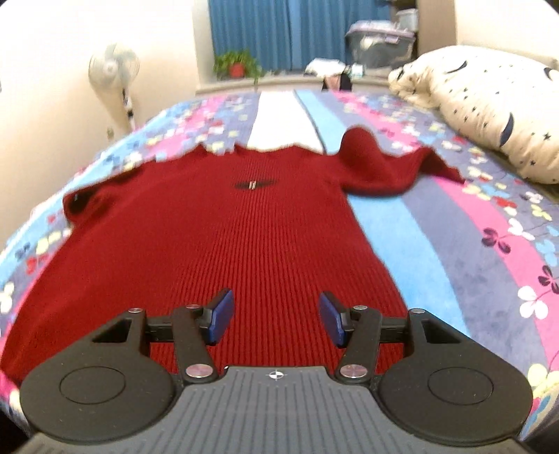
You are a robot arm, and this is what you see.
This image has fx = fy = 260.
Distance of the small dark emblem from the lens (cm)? Roughly 46.9 cm
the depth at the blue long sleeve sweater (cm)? No blue long sleeve sweater in this image
